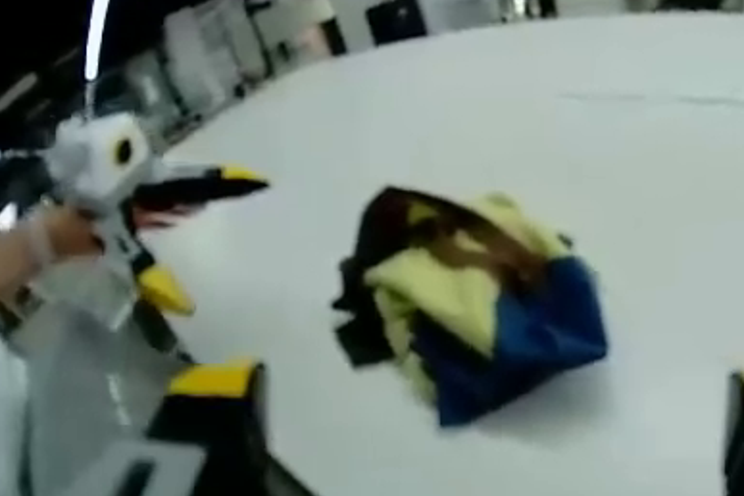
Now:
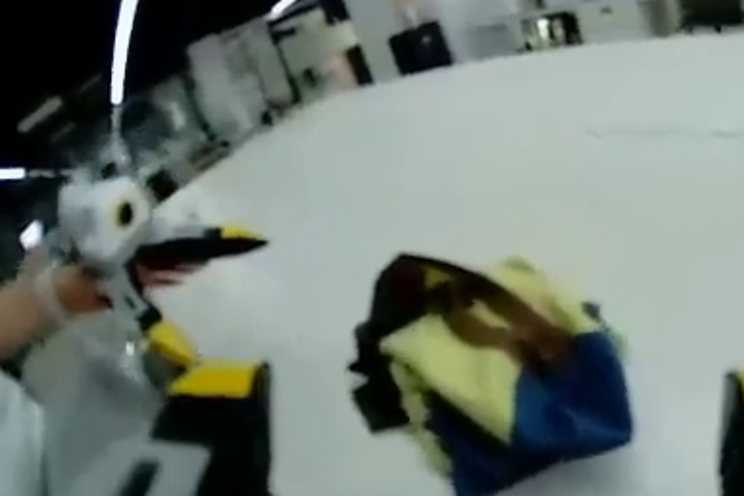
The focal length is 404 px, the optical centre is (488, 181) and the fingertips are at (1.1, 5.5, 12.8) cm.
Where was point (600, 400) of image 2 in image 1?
[577, 320]
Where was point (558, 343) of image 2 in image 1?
[535, 266]
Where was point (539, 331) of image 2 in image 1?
[518, 256]
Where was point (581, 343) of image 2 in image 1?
[556, 267]
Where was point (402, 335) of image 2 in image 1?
[387, 265]
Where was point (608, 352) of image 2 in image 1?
[582, 278]
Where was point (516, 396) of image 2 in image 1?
[497, 313]
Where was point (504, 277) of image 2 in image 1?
[485, 209]
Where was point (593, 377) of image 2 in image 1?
[569, 299]
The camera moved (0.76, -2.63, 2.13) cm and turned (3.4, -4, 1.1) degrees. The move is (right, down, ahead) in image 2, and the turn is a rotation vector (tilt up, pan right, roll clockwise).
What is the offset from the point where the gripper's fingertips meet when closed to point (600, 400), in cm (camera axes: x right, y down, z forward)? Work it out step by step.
In image 1: (577, 320)
Lens distortion: too large to triangulate
Depth ≈ 17.9 cm
Right of the camera ≈ 5.8 cm
Down from the camera ≈ 11.2 cm
Offset = (right, down, depth) − fingertips = (5.8, 11.2, 17.9) − (1.1, 5.5, 12.8) = (4.7, 5.7, 5.1) cm
Between the fingers? no
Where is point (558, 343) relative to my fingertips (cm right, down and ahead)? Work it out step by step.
In image 1: (535, 266)
Lens distortion: too large to triangulate
Depth ≈ 21.6 cm
Right of the camera ≈ 4.0 cm
Down from the camera ≈ 9.3 cm
Offset = (right, down, depth) − fingertips = (4.0, 9.3, 21.6) − (1.1, 5.5, 12.8) = (2.9, 3.8, 8.8) cm
Between the fingers? no
